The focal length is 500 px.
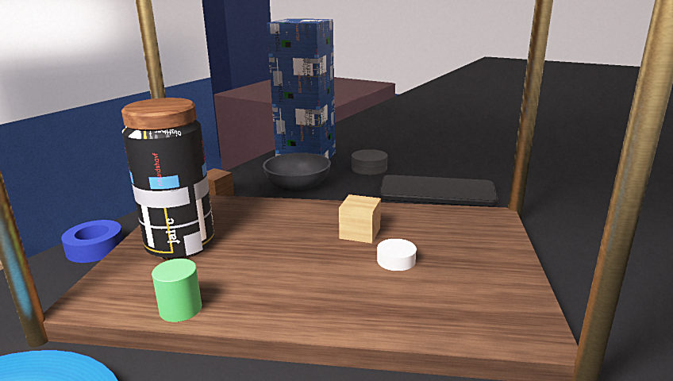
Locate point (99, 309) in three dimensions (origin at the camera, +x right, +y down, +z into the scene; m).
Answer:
(-0.185, 0.093, 0.387)

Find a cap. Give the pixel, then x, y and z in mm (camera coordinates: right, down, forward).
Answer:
[396, 254], at (52, 56, 431)

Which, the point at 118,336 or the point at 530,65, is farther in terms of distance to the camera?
the point at 530,65

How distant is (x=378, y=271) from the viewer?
430 mm

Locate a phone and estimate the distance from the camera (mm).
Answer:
(438,190), 613 mm

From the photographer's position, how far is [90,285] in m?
0.42

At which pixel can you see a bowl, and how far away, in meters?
(297, 167), 0.682 meters

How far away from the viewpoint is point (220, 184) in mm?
605

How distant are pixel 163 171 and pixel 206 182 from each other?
0.154 feet

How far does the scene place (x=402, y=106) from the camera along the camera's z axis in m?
1.05

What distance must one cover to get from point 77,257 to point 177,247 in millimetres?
118

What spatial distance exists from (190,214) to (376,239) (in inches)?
6.92

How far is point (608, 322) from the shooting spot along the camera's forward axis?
299 mm

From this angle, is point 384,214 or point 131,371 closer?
point 131,371

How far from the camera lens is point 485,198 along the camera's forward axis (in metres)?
0.59

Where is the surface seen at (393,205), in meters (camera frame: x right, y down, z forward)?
(0.063, 0.017, 0.553)

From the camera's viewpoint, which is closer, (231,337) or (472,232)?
(231,337)

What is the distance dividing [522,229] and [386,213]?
13.9 cm

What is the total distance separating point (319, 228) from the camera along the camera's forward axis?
0.51m

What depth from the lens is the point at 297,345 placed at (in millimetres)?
348
